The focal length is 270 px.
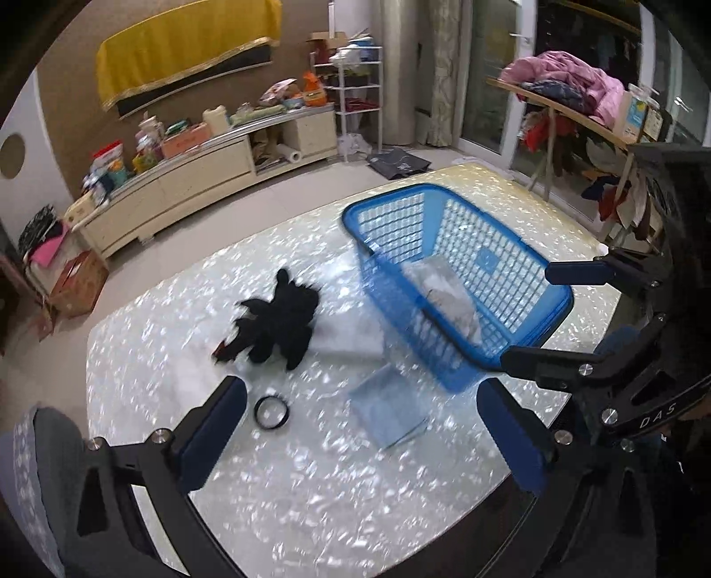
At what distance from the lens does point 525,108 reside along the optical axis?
129.4 cm

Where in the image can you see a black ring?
[271,412]

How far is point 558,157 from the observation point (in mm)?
731

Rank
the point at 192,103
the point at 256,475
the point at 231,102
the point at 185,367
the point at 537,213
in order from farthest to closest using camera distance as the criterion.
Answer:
the point at 231,102 > the point at 192,103 > the point at 537,213 > the point at 185,367 > the point at 256,475

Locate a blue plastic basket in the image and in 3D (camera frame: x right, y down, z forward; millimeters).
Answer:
(391, 199), at (45, -137, 362)

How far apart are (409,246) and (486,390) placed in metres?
0.356

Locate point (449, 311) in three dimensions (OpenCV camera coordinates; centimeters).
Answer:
(11.8, 1.9, 34.7)

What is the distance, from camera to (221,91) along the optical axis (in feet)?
3.914

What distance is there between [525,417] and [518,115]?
2149 mm

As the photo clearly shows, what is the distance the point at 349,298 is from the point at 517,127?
197.5cm

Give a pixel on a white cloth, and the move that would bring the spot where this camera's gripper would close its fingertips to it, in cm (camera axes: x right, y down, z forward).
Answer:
(356,340), offset (-0.4, 2.1, 21.7)

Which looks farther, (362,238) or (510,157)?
(510,157)

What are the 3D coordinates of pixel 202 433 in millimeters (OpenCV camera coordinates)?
(-50, 44, 69)

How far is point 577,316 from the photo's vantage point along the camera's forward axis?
14.70 inches

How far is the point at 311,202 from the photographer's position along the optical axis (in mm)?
1398

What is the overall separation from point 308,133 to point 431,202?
1.496 m

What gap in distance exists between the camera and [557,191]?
151.8cm

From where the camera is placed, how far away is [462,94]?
161.5cm

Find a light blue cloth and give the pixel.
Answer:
(387,409)

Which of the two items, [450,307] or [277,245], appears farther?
[277,245]

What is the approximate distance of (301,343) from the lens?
34.6cm
